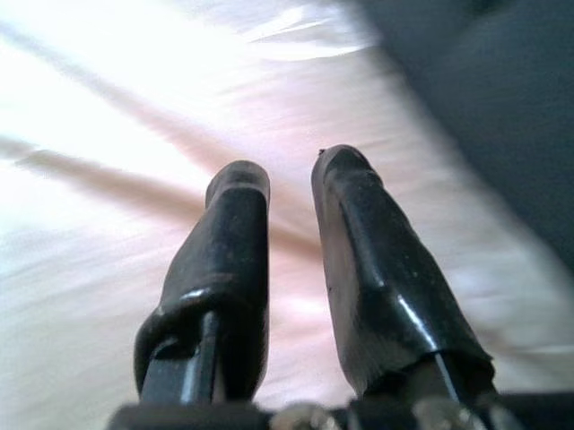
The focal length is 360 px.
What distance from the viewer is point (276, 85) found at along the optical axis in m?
0.260

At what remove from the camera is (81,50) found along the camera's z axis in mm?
253

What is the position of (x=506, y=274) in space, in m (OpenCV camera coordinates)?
(0.133, 0.038, 0.213)

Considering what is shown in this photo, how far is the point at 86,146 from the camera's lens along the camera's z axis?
0.215 meters

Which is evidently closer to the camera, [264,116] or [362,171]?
[362,171]

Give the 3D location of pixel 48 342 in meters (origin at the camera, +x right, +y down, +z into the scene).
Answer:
(-0.111, 0.062, 0.167)

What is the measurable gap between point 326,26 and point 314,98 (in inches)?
3.85

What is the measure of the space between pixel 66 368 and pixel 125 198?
0.089 m

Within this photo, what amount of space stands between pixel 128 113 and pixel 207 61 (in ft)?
0.238

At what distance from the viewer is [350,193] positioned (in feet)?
0.234

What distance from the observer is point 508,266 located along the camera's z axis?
0.217m

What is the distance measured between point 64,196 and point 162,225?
59 millimetres

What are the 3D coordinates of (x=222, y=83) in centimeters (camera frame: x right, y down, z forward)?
(-4.3, -8.9, 25.0)

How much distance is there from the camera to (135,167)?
21.0 cm

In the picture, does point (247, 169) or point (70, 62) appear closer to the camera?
point (247, 169)

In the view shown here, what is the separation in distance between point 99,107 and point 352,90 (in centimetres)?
18.0

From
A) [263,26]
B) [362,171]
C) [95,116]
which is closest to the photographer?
[362,171]

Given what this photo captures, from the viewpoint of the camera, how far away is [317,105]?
0.256m

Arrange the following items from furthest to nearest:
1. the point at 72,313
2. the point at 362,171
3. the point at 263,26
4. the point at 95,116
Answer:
the point at 263,26
the point at 95,116
the point at 72,313
the point at 362,171

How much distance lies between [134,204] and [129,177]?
1.8 centimetres

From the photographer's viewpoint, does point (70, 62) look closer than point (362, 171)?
No

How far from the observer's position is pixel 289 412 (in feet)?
0.181

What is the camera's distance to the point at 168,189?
0.205 m
